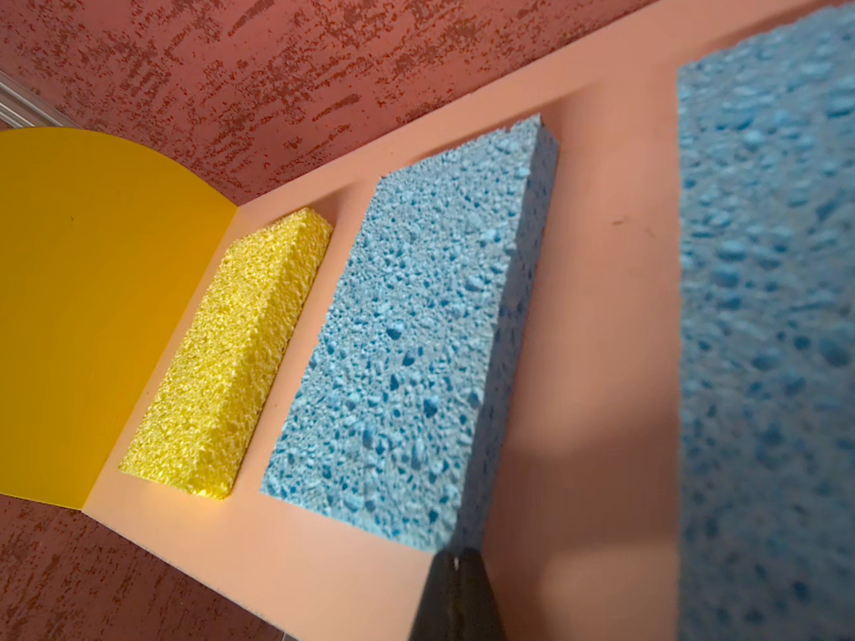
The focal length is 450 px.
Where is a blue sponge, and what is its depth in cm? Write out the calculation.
Location: (388, 448)
Endpoints: (365, 529), (508, 129)
Apparent size = sqrt((508 - 365)**2 + (529 - 129)**2) = 425 px
True size ~ 11.7 cm
Depth = focal length * true size / apparent size = 450 * 11.7 / 425 = 12.4 cm
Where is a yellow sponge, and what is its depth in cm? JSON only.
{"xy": [192, 437], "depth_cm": 17.4}
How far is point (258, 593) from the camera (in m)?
0.14
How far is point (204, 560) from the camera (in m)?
0.16
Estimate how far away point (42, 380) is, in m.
0.24
